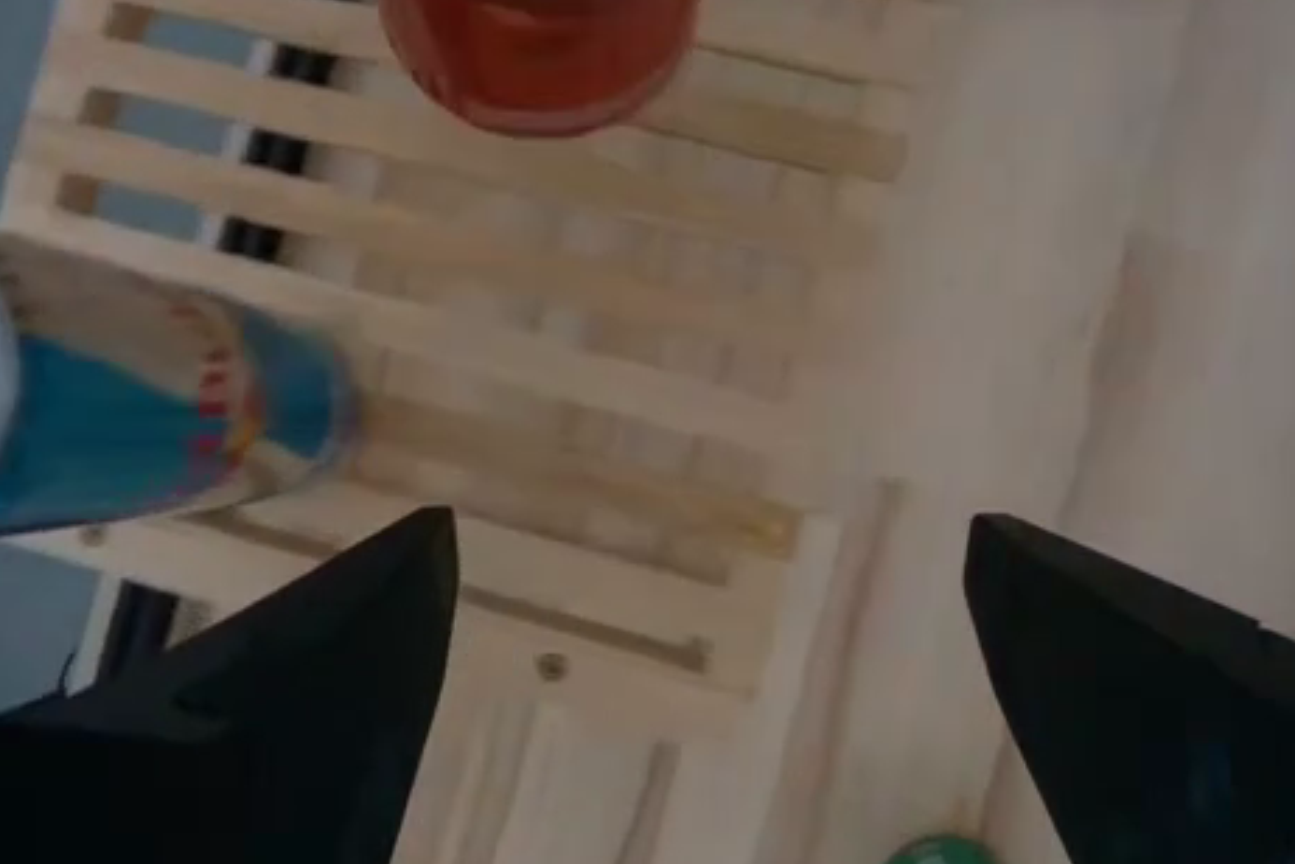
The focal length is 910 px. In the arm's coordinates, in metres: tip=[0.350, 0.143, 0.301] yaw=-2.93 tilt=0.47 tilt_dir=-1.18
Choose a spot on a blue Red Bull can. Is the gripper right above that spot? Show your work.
Blue Red Bull can: at (9, 391)
Where the gripper would land: (741, 534)
Error right in the picture ≈ -0.101 m
Error up in the picture ≈ 0.024 m
Picture right, in the arm's axes = (cos(yaw), sin(yaw)) = (cos(-2.93), sin(-2.93)) = (-0.978, -0.210)
Picture up, in the arm's axes = (-sin(yaw), cos(yaw)) = (0.210, -0.978)
Move = error right * picture right + error up * picture up = -0.101 * (-0.978, -0.210) + 0.024 * (0.210, -0.978) = (0.104, -0.002) m
Goal = tip + move = (0.350, 0.143) + (0.104, -0.002) = (0.454, 0.141) m
Distance to move = sqrt(0.104^2 + (-0.002)^2) = 0.104 m
Lined up (within 0.02 m)? 0.104 >= 0.02, so no
